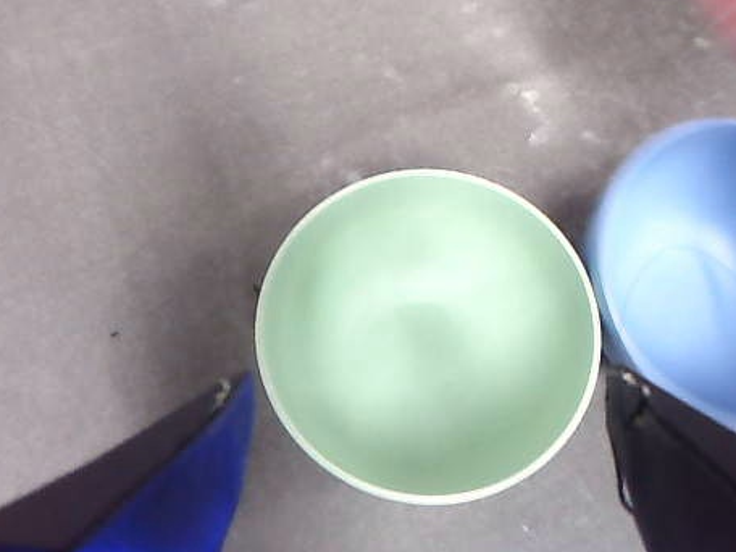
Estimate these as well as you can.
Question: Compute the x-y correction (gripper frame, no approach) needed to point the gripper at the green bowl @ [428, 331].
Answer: 0.3 cm to the left, 10.9 cm down

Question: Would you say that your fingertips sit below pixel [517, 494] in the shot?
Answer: no

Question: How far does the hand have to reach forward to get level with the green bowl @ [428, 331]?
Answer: around 24.5 cm

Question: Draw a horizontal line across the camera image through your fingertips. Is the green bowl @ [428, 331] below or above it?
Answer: above

